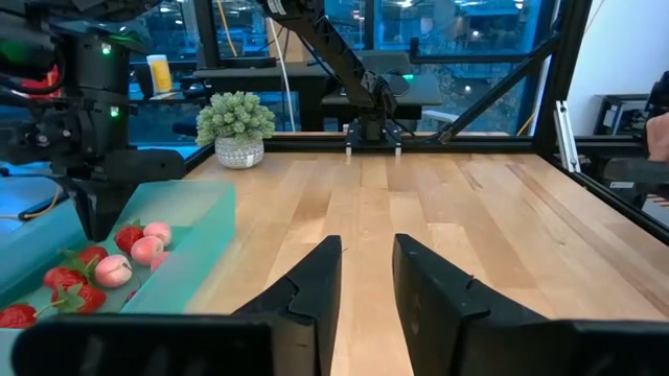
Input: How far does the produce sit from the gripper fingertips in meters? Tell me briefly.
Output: Approximately 0.352 metres.
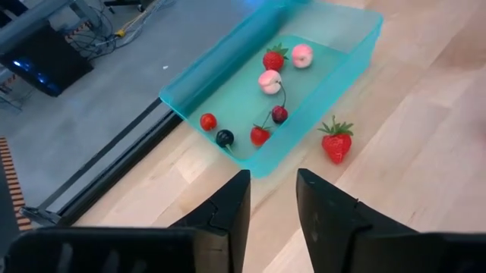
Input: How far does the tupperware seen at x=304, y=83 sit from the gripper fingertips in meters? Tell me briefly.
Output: Approximately 0.283 metres.
